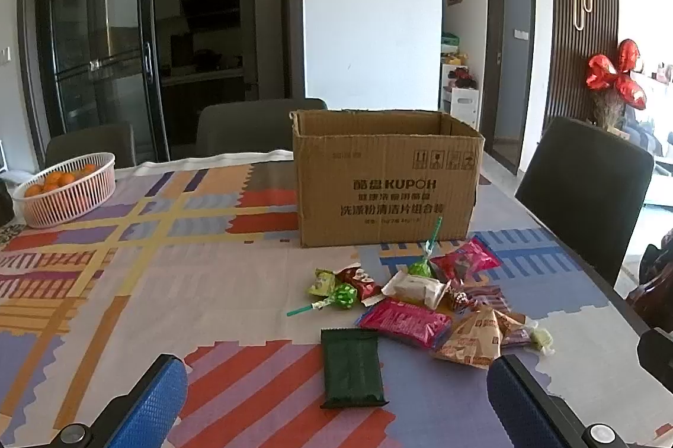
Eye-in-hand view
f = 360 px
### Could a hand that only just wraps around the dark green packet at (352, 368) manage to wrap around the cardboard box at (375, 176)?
No.

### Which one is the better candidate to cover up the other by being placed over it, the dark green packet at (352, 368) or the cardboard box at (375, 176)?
The cardboard box.

